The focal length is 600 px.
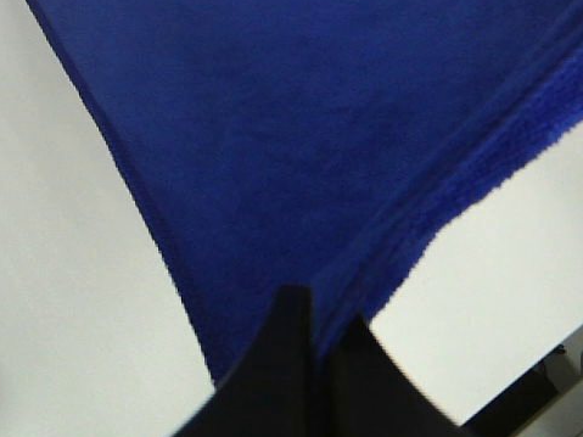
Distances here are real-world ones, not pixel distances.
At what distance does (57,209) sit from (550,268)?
0.322 metres

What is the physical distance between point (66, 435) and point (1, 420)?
0.039 meters

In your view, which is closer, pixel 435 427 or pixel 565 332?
pixel 435 427

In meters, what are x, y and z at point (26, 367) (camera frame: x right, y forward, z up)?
(-0.161, 0.381, -0.089)

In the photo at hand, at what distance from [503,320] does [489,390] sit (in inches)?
1.80

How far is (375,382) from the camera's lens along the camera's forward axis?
0.275ft

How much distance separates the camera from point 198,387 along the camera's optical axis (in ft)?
1.280

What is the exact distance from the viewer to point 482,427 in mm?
654

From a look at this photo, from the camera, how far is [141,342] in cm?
38.6

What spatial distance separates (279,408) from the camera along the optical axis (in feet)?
0.255

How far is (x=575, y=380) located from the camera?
0.654 m

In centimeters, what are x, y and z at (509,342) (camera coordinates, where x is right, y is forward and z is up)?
(14.4, 40.3, -8.2)

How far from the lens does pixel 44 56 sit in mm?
374

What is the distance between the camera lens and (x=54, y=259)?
379 mm

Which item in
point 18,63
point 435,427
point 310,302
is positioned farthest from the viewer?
point 18,63

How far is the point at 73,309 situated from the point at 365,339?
1.059 ft

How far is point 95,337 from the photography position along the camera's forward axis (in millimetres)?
384

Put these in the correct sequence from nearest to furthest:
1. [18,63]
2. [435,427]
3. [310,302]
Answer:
[435,427]
[310,302]
[18,63]

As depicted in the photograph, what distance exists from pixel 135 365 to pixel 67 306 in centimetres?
5.6

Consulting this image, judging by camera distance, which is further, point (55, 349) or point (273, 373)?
point (55, 349)

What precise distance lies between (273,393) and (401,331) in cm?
32.8

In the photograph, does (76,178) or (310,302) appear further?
(76,178)

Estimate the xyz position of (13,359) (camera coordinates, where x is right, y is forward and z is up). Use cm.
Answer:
(-16.8, 38.0, -8.5)
